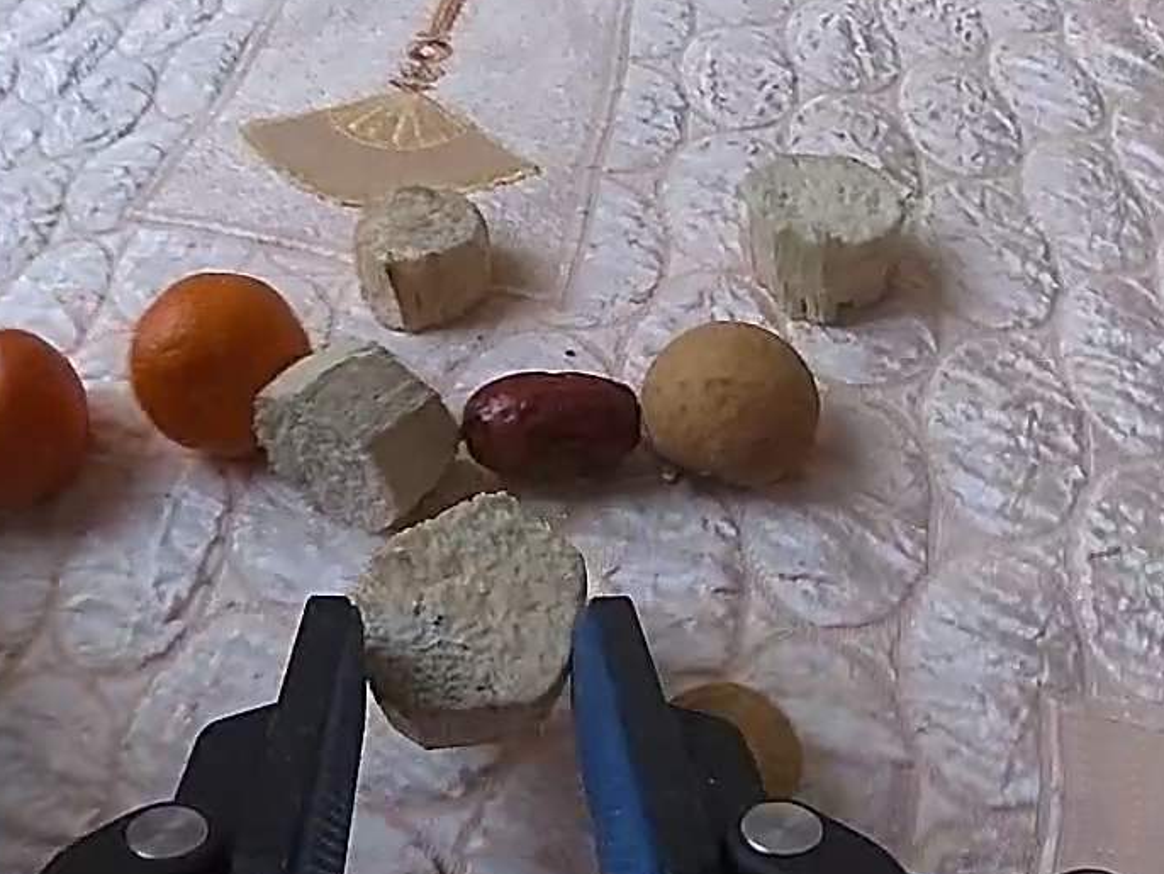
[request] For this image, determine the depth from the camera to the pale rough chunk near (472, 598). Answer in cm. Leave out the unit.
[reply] 12
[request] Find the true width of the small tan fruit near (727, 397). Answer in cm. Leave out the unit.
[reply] 3
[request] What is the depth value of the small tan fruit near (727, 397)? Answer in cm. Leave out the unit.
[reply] 16
